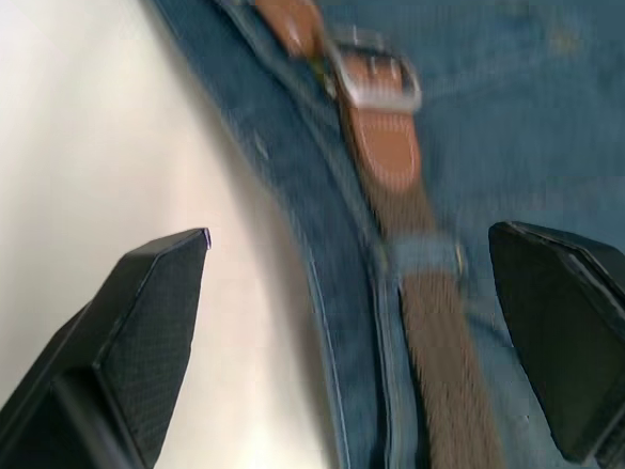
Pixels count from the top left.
How far into the scene is point 272,268, counting from the camera in m? 0.168 metres
Measured from the camera, is point 497,168 farther than point 395,440? yes
Which object lies further away from the lens, point 44,258 or point 540,67? point 540,67
Say the depth of point 43,194. Give it in m. 0.163 metres
Tell me the distance between point 395,440 and point 43,194. Give it in m. 0.155 metres
Please estimate how far point 497,168 lies from point 272,268. Give it in m. 0.115 metres
Find the depth of point 147,120. Give it in m. 0.180 metres
